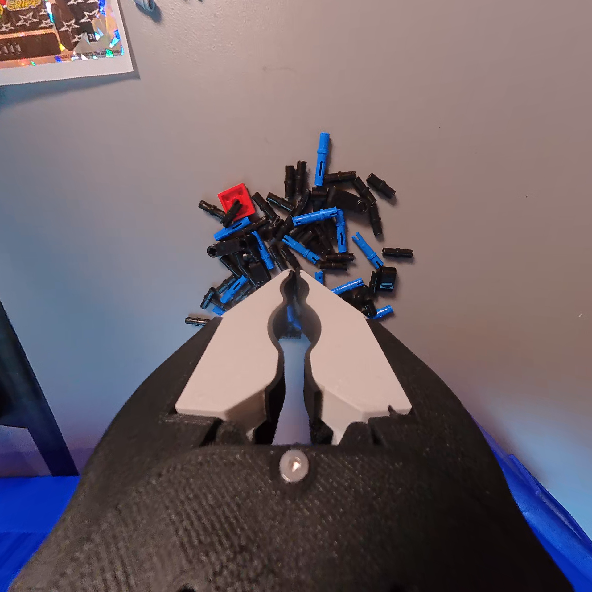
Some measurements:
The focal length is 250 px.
depth of pixel column 569, row 56
Measure in cm. Just the number.
=> 10.6
depth of the red square plate @ column 236, row 202
Measure in cm. Just the number.
=> 13.3
depth of the grey table @ column 448, row 128
Measure in cm. Just the number.
=> 11.9
depth of pixel column 333, row 13
Measure in cm. Just the number.
=> 10.7
depth of pixel column 404, row 413
Measure in cm. Just the number.
=> 6.4
